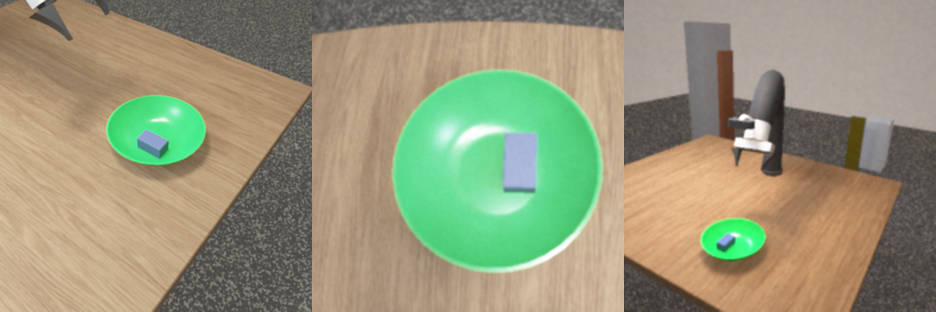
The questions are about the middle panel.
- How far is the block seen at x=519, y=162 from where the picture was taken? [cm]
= 31.0
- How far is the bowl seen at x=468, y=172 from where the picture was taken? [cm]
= 34.2
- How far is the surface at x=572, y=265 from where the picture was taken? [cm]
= 30.7
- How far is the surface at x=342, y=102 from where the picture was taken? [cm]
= 39.2
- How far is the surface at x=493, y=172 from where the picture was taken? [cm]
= 33.8
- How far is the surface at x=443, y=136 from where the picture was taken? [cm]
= 34.6
